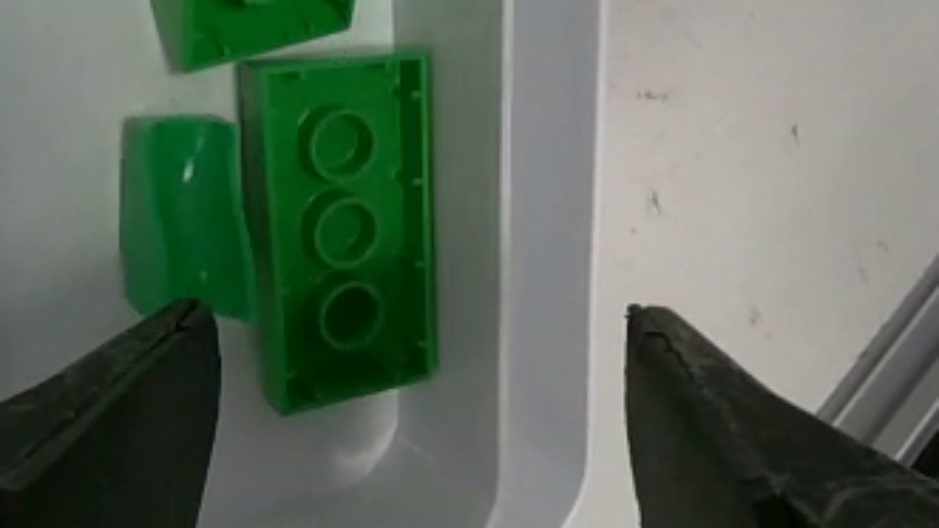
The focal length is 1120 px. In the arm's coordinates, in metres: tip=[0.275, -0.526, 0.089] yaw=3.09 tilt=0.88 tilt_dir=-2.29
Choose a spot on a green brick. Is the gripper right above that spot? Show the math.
Green brick: pixel (185, 248)
Where the gripper would land: (255, 249)
Offset right in the picture ≈ -0.011 m
Offset up in the picture ≈ 0.001 m
Picture right, in the arm's axes = (cos(yaw), sin(yaw)) = (cos(3.09), sin(3.09)) = (-0.999, 0.052)
Picture up, in the arm's axes = (-sin(yaw), cos(yaw)) = (-0.052, -0.999)
Move = offset right × picture right + offset up × picture up = -0.011 × (-0.999, 0.052) + 0.001 × (-0.052, -0.999) = (0.011, -0.002) m
Target = tip + move = (0.275, -0.526) + (0.011, -0.002) = (0.286, -0.528) m
Length of the move = √(0.011² + (-0.002)²) = 0.011 m
Lined up (within 0.02 m)? 0.011 < 0.02, so yes
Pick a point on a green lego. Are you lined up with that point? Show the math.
Green lego: pixel (339, 129)
Where the gripper would land: (255, 249)
Offset right in the picture ≈ 0.021 m
Offset up in the picture ≈ 0.017 m
Picture right, in the arm's axes = (cos(yaw), sin(yaw)) = (cos(3.09), sin(3.09)) = (-0.999, 0.052)
Picture up, in the arm's axes = (-sin(yaw), cos(yaw)) = (-0.052, -0.999)
Move = offset right × picture right + offset up × picture up = 0.021 × (-0.999, 0.052) + 0.017 × (-0.052, -0.999) = (-0.022, -0.016) m
Target = tip + move = (0.275, -0.526) + (-0.022, -0.016) = (0.253, -0.542) m
Length of the move = √((-0.022)² + (-0.016)²) = 0.027 m
Lined up (within 0.02 m)? 0.027 ≥ 0.02, so no
